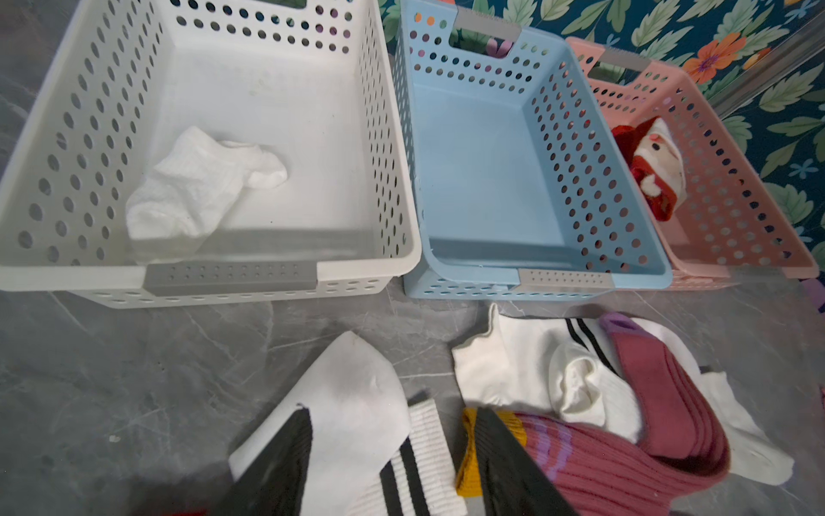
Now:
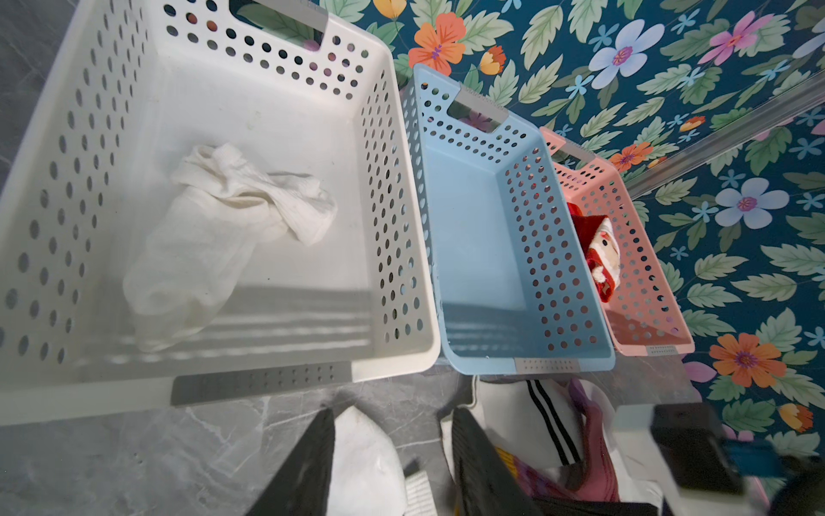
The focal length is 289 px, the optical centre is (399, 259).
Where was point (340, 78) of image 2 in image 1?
[333, 31]
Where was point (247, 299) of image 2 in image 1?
[252, 238]
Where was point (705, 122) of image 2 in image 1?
out of view
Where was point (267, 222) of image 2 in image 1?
[258, 164]
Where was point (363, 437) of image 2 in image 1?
[359, 358]
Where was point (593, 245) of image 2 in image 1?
[639, 152]
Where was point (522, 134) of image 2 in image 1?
[544, 50]
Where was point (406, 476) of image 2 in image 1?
[411, 402]
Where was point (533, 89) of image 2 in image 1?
[558, 0]
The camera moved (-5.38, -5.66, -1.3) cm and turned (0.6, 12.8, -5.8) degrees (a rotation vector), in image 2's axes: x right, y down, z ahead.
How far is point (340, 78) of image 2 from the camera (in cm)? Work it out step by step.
In image 1: (333, 31)
Lens distortion: small, but non-square pixels can throw off triangulation
Depth by eye ≈ 31.2 cm
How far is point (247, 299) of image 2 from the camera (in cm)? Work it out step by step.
In image 1: (252, 238)
Lens distortion: small
Corrected for the turn = (252, 238) rotated by (-0.6, -12.8, 5.8) degrees = (162, 217)
Shift in x = 162 - 247 = -85 px
Pixels from centre = 162 - 399 = -237 px
Depth = (focal length × move right - pixels from centre × move ahead) / shift = (289 × (-5.38) - (-237) × (-1.3)) / (-85) = (-1554.82 - 308.1) / (-85) = -1862.92 / (-85) = 21.9 cm
